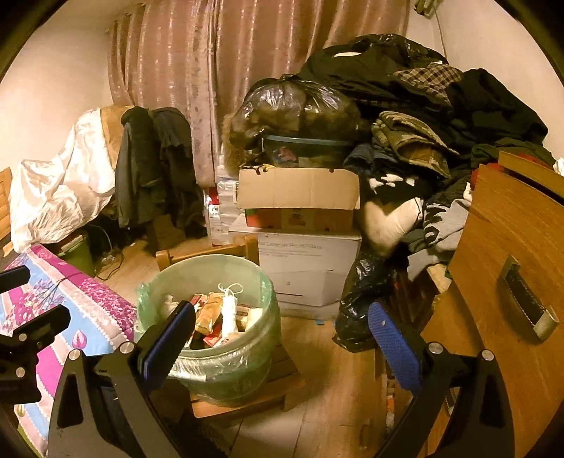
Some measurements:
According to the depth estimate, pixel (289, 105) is 524 mm from the camera.
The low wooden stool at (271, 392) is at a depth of 411 mm.
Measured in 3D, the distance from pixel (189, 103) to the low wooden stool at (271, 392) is 1474 mm.
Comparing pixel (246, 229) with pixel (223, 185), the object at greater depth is pixel (223, 185).
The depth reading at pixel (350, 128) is 569 mm.
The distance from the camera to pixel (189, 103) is 1065 mm.
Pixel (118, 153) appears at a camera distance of 958 mm.
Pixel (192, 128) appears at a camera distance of 1129 mm.
